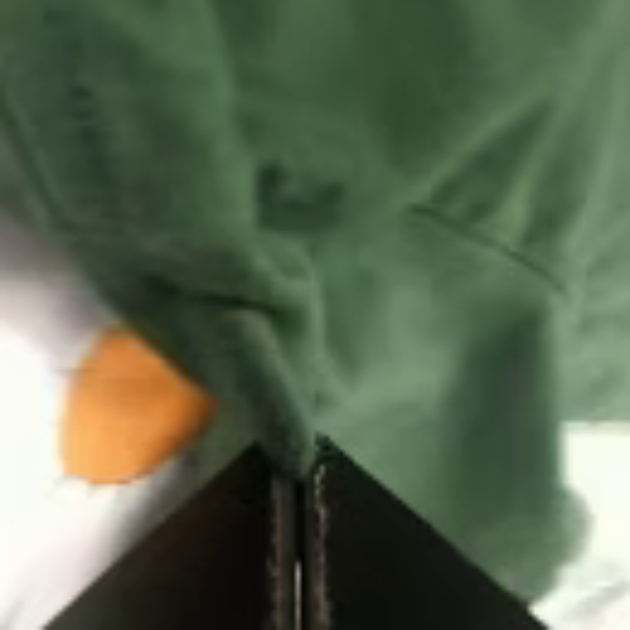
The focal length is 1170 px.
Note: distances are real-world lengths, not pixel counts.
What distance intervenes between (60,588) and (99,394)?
4.3 centimetres

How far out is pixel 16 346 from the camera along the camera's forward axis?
0.544 ft

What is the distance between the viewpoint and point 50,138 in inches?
5.75

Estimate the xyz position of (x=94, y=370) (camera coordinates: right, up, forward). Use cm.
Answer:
(-3.4, -0.9, 18.1)

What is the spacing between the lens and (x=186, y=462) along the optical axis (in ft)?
0.704

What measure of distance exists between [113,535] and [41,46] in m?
0.102

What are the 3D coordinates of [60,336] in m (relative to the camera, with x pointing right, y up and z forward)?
(-0.037, -0.003, 0.171)

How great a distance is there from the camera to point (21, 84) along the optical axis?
13.9 centimetres

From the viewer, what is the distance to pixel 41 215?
0.504ft

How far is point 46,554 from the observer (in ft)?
0.651

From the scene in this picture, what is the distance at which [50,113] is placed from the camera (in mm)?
144

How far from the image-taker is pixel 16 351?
0.166 meters

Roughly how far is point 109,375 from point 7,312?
0.027m

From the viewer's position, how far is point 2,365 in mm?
166

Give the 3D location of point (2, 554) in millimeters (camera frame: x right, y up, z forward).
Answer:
(-51, -39, 189)

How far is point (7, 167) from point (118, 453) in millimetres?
65

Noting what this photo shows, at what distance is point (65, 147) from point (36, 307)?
0.027 meters
